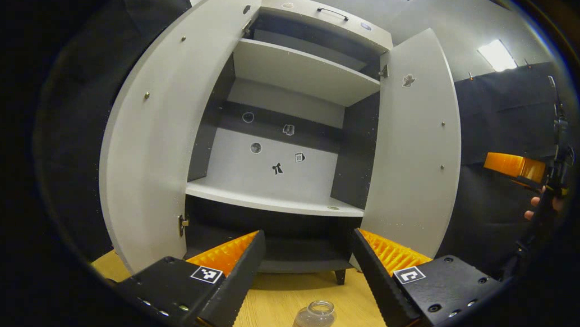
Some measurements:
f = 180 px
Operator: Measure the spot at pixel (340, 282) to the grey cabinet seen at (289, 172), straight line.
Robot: 495 mm
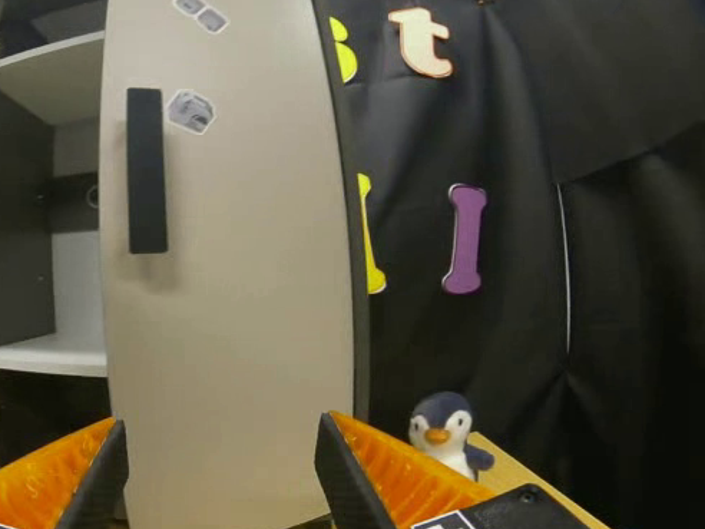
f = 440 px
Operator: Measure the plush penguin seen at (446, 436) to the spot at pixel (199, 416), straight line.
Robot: 348 mm
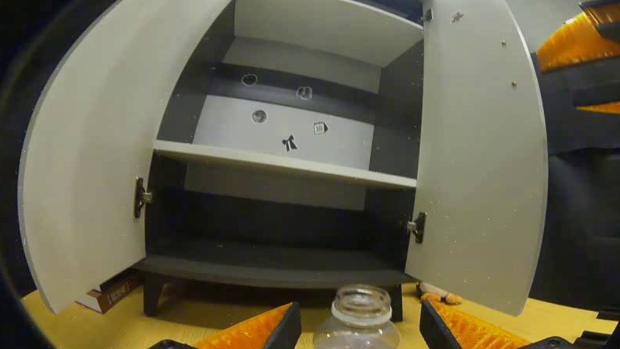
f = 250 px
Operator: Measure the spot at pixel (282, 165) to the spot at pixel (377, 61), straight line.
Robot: 515 mm
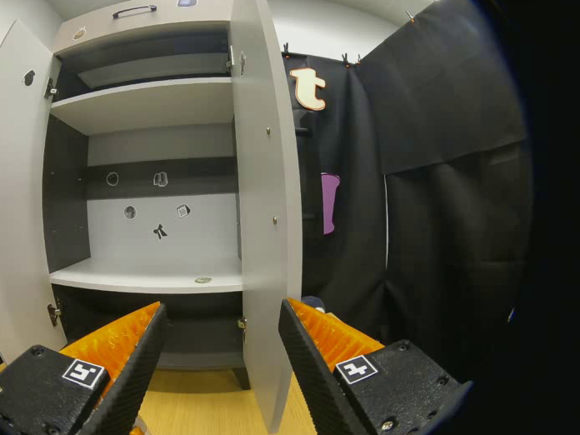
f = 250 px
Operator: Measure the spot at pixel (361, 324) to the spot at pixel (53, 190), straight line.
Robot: 1400 mm
